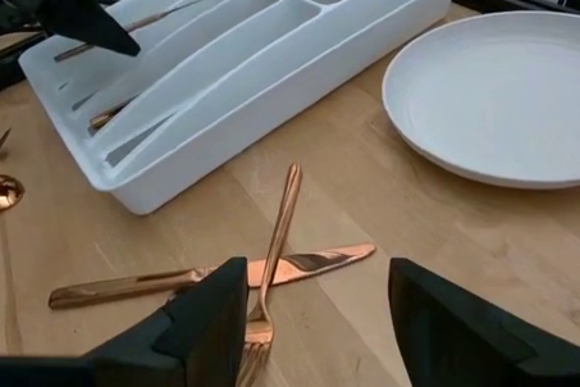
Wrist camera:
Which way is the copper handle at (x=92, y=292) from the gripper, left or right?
left
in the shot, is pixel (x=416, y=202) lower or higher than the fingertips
Higher.
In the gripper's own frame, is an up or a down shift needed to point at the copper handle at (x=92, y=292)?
down
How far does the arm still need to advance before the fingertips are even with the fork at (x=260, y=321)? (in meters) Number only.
0.12
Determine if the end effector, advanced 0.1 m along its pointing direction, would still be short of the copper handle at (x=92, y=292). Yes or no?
Yes.
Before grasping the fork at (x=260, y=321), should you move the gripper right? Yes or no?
No.
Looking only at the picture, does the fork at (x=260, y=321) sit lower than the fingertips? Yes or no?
Yes.
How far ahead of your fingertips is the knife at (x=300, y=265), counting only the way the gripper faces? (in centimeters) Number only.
14
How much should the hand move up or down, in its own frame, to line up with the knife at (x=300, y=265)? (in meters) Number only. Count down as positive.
0.08
